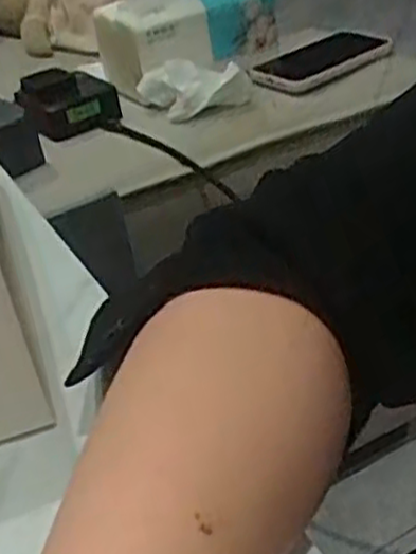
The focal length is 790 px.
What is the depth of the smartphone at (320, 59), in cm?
78.7
